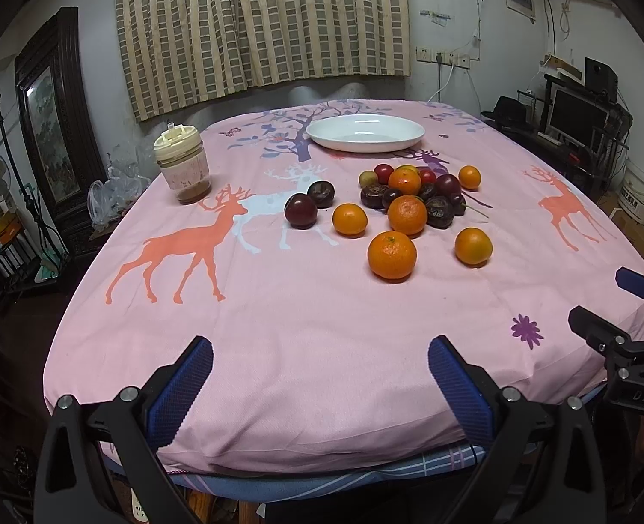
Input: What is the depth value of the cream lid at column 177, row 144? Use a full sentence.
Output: The camera is separated from the cream lid at column 177, row 144 by 33 cm.
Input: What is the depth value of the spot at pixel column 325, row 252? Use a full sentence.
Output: The camera is separated from the spot at pixel column 325, row 252 by 27 cm.
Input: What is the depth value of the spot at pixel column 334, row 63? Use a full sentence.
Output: The camera is separated from the spot at pixel column 334, row 63 by 98 cm.
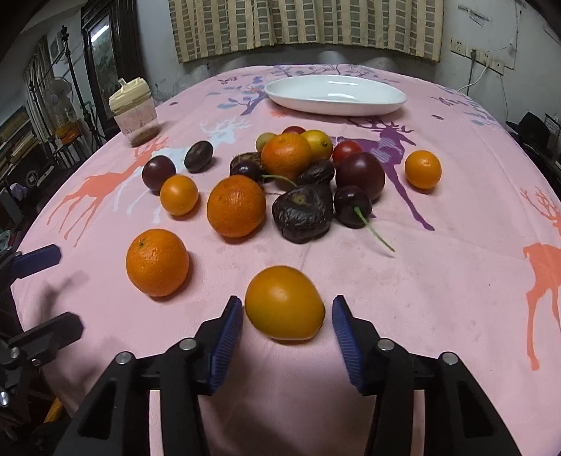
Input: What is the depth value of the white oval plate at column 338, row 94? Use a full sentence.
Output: The camera is separated from the white oval plate at column 338, row 94 by 39 cm.
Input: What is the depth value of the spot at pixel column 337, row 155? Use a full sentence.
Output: The camera is separated from the spot at pixel column 337, row 155 by 20 cm.
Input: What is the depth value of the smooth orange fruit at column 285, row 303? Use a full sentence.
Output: The camera is separated from the smooth orange fruit at column 285, row 303 by 10 cm.
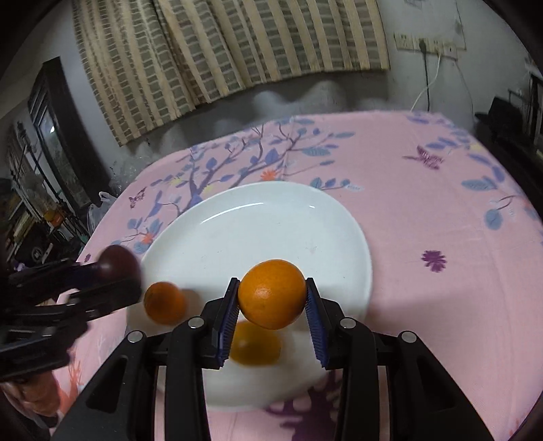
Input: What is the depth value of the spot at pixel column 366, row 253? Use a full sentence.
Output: The camera is separated from the spot at pixel column 366, row 253 by 15 cm.
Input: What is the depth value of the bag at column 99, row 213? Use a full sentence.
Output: The camera is separated from the bag at column 99, row 213 by 92 cm.
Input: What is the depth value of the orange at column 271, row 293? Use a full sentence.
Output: The camera is separated from the orange at column 271, row 293 by 10 cm.
